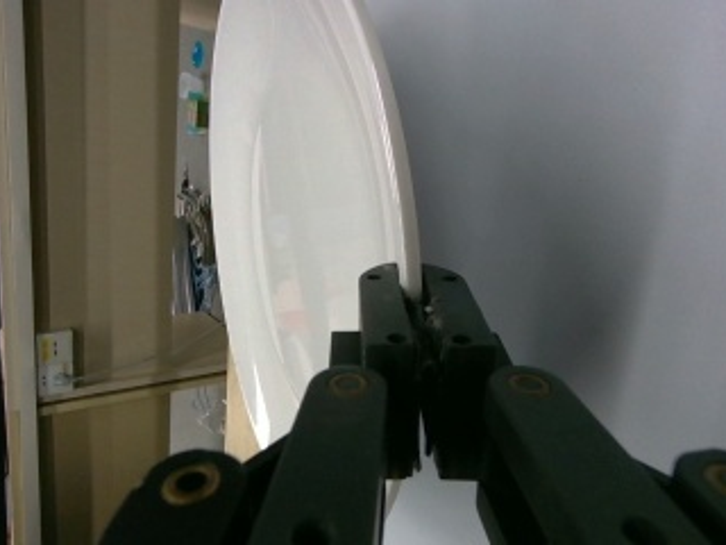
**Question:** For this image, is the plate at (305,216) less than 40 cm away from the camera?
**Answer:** yes

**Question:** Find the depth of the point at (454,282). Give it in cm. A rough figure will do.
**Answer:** around 12 cm

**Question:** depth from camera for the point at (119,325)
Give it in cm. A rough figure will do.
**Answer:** around 131 cm

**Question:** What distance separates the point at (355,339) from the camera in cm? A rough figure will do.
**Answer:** around 10 cm

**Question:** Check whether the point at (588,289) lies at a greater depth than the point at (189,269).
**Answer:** no

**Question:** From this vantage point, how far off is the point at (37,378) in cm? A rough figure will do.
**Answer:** around 122 cm

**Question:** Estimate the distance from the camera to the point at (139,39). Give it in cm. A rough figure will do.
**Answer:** around 122 cm

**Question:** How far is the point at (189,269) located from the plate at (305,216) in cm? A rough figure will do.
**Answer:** around 197 cm

